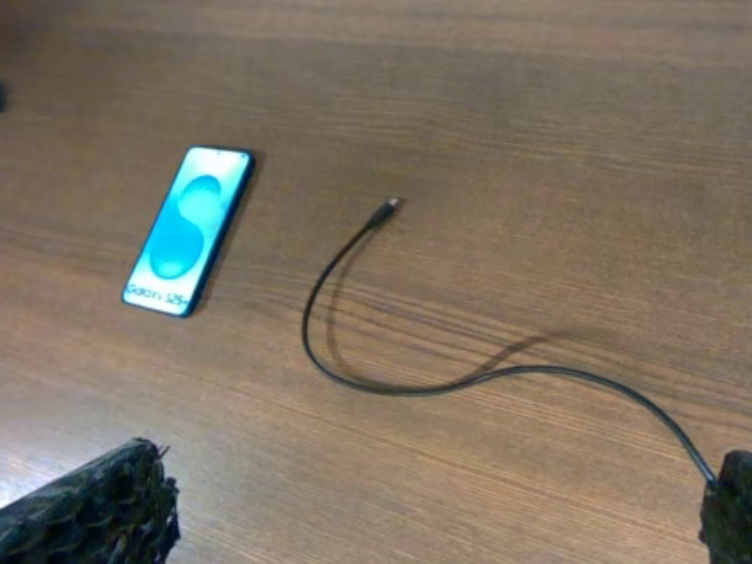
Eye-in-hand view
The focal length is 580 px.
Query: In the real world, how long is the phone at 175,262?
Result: close to 0.156 m
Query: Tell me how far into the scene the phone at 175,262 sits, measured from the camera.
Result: It's about 0.500 m away.
